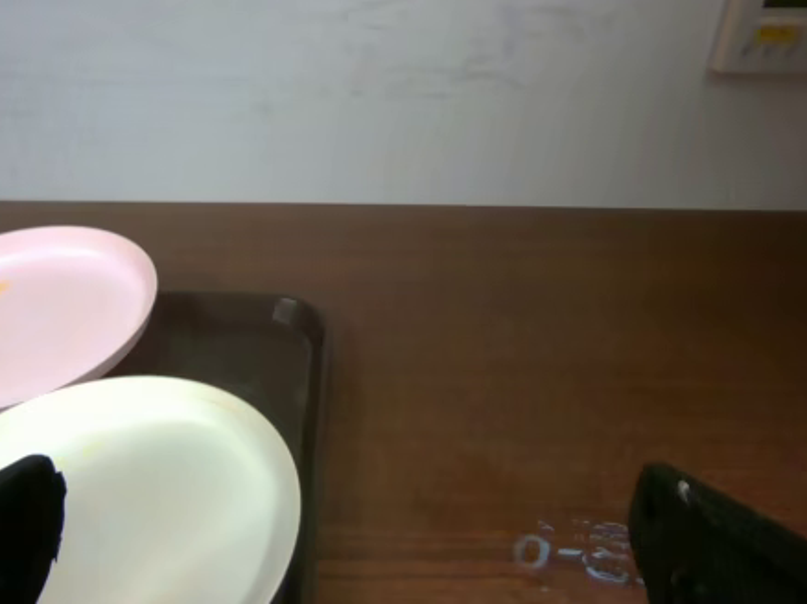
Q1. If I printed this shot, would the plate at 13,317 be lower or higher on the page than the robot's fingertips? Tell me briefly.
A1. The plate at 13,317 is higher in the shot.

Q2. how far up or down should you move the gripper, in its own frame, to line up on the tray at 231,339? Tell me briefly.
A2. The gripper should go 14.5 centimetres down.

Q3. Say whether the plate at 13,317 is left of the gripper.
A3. Yes.

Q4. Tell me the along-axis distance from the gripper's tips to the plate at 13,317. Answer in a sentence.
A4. The approach-axis offset between the TCP and the plate at 13,317 is 29.4 centimetres.

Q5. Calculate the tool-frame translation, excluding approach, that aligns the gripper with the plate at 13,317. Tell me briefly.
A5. It's 23.4 centimetres left and 13.4 centimetres down.

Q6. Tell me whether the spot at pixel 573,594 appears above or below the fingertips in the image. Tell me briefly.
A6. The spot at pixel 573,594 appears below the fingertips in the image.

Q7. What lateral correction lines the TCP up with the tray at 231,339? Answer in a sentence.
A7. I need to move sideways to line up with the tray at 231,339, and the move is 7.9 centimetres left.

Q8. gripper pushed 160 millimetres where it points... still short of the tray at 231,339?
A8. Yes.

